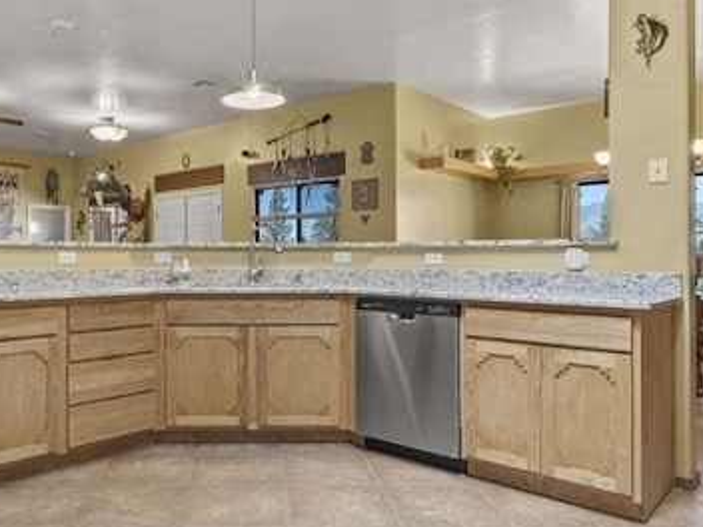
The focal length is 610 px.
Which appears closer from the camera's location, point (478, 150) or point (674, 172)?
point (674, 172)

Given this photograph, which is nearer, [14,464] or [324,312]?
[14,464]

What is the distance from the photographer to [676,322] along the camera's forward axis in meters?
2.90

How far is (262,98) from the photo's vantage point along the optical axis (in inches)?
148

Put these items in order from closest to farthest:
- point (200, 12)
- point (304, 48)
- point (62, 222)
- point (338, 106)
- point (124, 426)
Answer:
point (124, 426), point (200, 12), point (304, 48), point (338, 106), point (62, 222)

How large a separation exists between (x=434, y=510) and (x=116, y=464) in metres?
1.53

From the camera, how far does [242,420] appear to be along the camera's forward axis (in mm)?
3298

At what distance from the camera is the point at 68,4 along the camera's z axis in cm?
407

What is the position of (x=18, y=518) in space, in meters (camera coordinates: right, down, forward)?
(-1.30, 1.00, 2.20)

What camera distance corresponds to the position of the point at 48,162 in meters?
9.58

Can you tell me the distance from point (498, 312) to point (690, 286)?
823 millimetres

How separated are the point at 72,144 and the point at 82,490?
7730mm

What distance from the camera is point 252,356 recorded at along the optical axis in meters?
3.30

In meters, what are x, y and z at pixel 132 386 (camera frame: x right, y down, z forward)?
(-1.16, 0.65, 3.06)

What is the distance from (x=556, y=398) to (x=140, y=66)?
15.4 feet

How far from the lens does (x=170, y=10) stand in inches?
169

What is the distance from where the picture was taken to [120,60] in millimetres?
5323

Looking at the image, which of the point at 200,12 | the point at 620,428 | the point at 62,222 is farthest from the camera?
the point at 62,222

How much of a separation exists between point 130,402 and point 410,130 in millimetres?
4451

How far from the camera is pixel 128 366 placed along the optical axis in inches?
120

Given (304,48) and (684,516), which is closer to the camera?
(684,516)

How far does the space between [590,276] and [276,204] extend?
15.9 ft

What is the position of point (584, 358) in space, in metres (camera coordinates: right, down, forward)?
(0.91, 0.38, 2.61)
